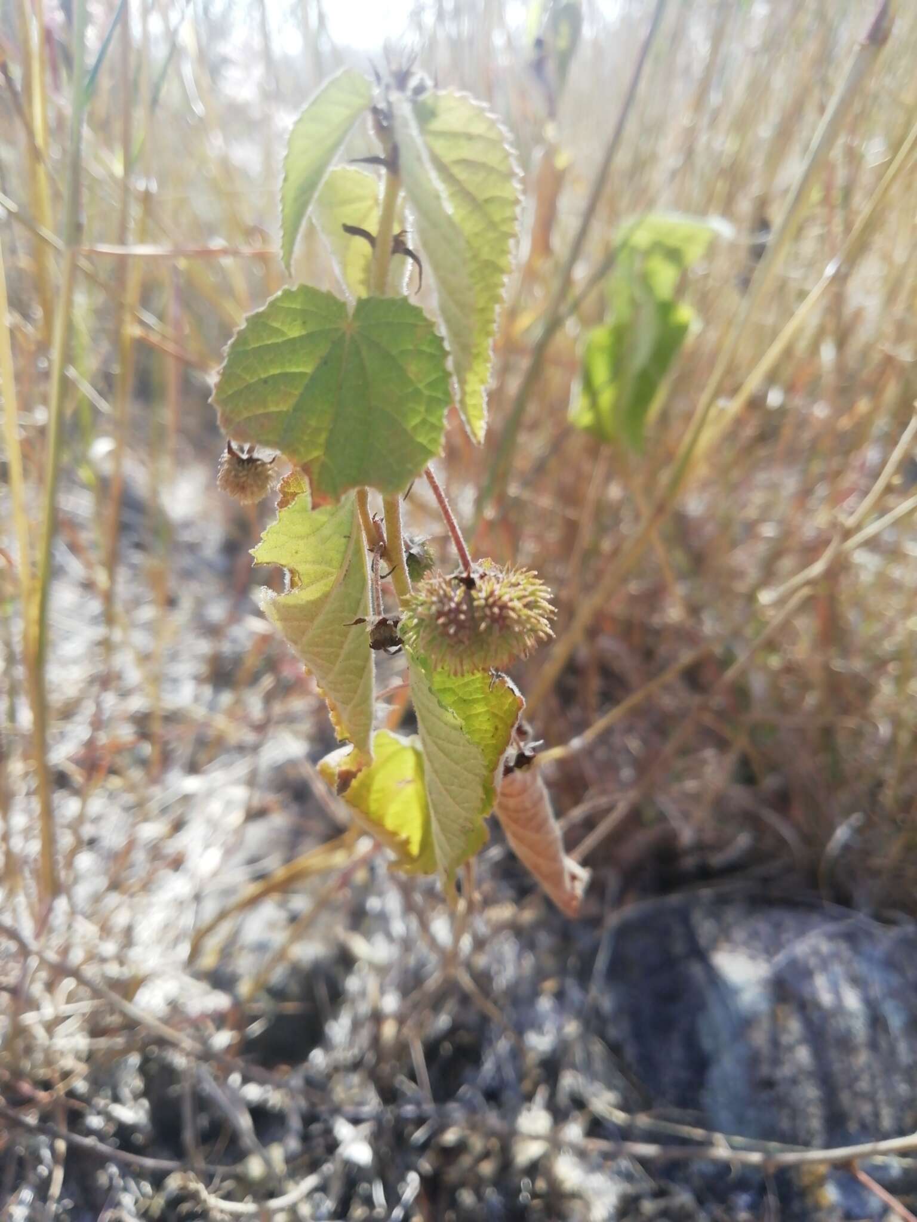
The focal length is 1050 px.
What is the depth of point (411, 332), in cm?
12.7
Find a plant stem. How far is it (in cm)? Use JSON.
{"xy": [380, 291], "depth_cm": 13.4}
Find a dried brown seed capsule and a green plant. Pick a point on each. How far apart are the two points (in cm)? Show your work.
Dried brown seed capsule: at (477, 617), depth: about 13.5 cm
Green plant: at (385, 440), depth: about 12.7 cm
Offset in the image plane: about 2.4 cm
Depth offset = 13.5 - 12.7 = 0.8 cm
Total distance = sqrt(offset in the image plane^2 + depth offset^2) = sqrt(2.4^2 + 0.8^2) = 2.5 cm
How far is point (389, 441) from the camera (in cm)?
12.6
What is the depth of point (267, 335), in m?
0.128
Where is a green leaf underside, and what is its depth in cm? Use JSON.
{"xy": [461, 225], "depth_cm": 13.7}
